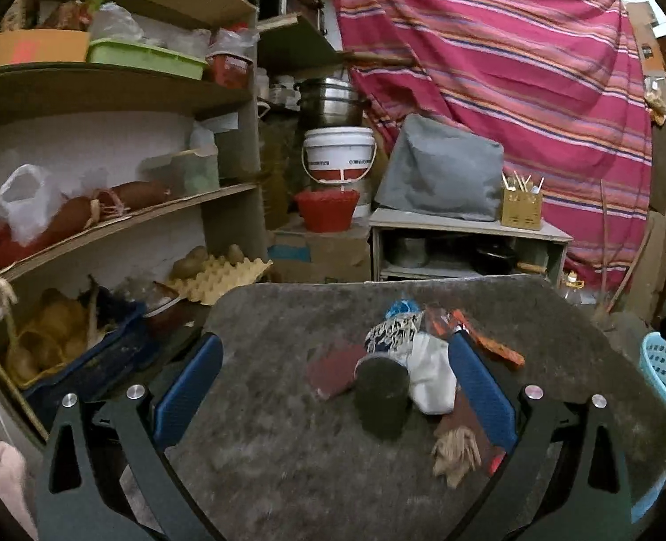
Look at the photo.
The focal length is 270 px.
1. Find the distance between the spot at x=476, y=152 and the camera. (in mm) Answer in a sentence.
The spot at x=476, y=152 has a depth from the camera of 804 mm.
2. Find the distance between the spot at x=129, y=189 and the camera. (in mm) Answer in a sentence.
The spot at x=129, y=189 has a depth from the camera of 458 mm.
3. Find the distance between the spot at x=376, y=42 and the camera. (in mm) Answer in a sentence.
The spot at x=376, y=42 has a depth from the camera of 957 mm.
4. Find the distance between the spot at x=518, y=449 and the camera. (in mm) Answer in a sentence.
The spot at x=518, y=449 has a depth from the camera of 44 mm.
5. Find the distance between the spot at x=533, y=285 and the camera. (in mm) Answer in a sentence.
The spot at x=533, y=285 has a depth from the camera of 505 mm.
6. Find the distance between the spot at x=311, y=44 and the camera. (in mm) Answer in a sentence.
The spot at x=311, y=44 has a depth from the camera of 818 mm.
